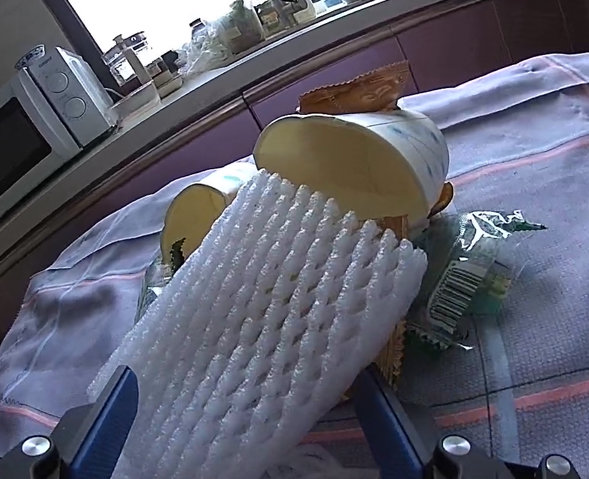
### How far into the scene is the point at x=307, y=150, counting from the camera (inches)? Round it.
6

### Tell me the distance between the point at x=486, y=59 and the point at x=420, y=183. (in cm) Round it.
86

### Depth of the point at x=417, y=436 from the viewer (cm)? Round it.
8

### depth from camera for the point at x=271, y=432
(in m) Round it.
0.09

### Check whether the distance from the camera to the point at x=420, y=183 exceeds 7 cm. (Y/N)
Y.

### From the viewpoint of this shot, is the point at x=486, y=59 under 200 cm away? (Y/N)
Y.

